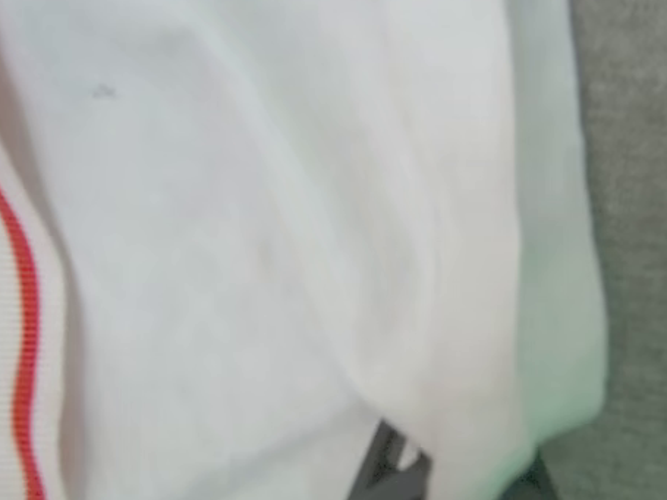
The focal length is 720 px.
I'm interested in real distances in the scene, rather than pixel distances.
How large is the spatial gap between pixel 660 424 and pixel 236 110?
7.1cm

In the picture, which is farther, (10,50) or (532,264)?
(10,50)

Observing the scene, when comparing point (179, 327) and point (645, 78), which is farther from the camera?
point (179, 327)

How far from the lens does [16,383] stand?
116 mm

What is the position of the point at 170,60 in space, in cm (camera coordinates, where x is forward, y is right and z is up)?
(10.5, -2.2, 2.5)

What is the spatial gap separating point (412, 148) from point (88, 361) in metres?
0.06

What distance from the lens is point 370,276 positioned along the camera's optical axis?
0.10m

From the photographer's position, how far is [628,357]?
0.290 feet

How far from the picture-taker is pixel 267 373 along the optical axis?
0.10m

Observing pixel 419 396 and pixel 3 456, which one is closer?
pixel 419 396

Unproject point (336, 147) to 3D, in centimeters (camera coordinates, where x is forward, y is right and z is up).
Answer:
(9.7, 0.1, 1.3)

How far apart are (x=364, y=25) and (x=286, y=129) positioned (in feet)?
0.05

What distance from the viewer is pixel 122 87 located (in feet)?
0.35

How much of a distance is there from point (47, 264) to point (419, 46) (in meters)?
0.07

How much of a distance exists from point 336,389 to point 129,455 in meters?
0.04

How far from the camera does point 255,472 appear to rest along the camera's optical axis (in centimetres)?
10.8

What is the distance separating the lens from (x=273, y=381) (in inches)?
4.08

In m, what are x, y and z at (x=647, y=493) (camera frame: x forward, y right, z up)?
(0.089, 0.042, -0.033)

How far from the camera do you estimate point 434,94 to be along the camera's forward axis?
0.299 feet

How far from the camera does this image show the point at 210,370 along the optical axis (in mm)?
107

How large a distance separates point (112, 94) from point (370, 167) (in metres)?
0.04
